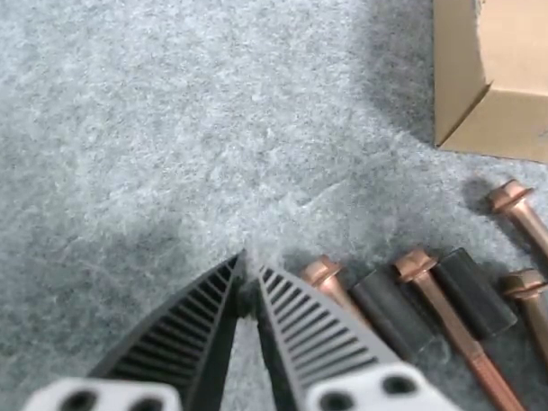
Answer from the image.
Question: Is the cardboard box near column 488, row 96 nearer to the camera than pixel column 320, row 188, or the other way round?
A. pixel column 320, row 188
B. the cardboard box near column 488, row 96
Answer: B. the cardboard box near column 488, row 96

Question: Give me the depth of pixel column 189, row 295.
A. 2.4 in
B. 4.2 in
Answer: B. 4.2 in

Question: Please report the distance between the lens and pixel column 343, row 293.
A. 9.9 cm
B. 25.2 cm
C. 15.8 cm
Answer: C. 15.8 cm

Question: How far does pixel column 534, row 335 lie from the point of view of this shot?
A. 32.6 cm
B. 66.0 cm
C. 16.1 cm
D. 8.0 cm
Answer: C. 16.1 cm

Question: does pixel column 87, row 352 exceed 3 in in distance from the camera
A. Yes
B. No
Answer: A. Yes

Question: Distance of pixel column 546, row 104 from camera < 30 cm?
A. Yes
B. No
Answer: A. Yes

